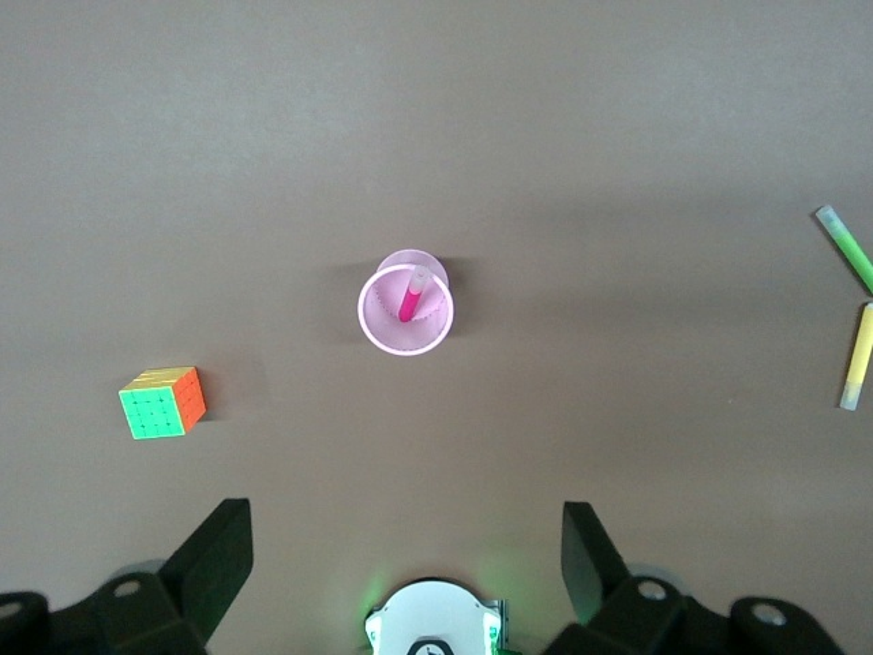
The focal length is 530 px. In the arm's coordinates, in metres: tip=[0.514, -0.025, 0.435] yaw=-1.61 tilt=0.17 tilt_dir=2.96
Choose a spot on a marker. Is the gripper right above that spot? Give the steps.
Marker: pixel (408, 294)
Going straight down, the gripper lands at: (439, 291)
Offset right in the picture: about -0.030 m
Offset up in the picture: about 0.006 m
Picture right, in the arm's axes = (cos(yaw), sin(yaw)) = (cos(-1.61), sin(-1.61)) = (-0.039, -0.999)
Picture up, in the arm's axes = (-sin(yaw), cos(yaw)) = (0.999, -0.039)
Move = offset right * picture right + offset up * picture up = -0.030 * (-0.039, -0.999) + 0.006 * (0.999, -0.039) = (0.007, 0.030) m
Target = tip + move = (0.514, -0.025) + (0.007, 0.030) = (0.521, 0.005) m
Distance to move = sqrt(0.007^2 + 0.030^2) = 0.031 m
Lined up (within 0.02 m)? 0.031 >= 0.02, so no
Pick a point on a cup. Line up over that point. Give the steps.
Cup: pixel (405, 324)
Going straight down, the gripper lands at: (439, 291)
Offset right in the picture: about -0.038 m
Offset up in the picture: about -0.036 m
Picture right, in the arm's axes = (cos(yaw), sin(yaw)) = (cos(-1.61), sin(-1.61)) = (-0.039, -0.999)
Picture up, in the arm's axes = (-sin(yaw), cos(yaw)) = (0.999, -0.039)
Move = offset right * picture right + offset up * picture up = -0.038 * (-0.039, -0.999) + (-0.036) * (0.999, -0.039) = (-0.034, 0.039) m
Target = tip + move = (0.514, -0.025) + (-0.034, 0.039) = (0.480, 0.014) m
Distance to move = sqrt((-0.034)^2 + 0.039^2) = 0.052 m
Already lined up (within 0.02 m)? 0.052 >= 0.02, so no
